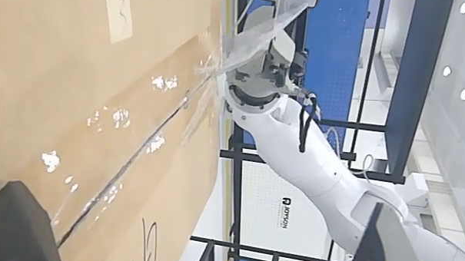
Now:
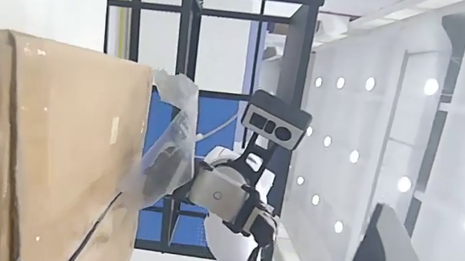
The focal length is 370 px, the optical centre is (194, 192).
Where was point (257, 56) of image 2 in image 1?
out of view
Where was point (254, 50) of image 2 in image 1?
out of view
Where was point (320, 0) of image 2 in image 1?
out of view
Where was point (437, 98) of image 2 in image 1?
out of view
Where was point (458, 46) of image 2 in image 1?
out of view
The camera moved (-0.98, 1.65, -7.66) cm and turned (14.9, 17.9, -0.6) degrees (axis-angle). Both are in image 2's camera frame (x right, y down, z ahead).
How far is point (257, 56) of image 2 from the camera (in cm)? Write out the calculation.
Same point in image 1: out of view, so can't triangulate
Depth ≈ 299.8 cm
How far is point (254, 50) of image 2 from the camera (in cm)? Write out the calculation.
Same point in image 1: out of view, so can't triangulate
Depth ≈ 300.7 cm
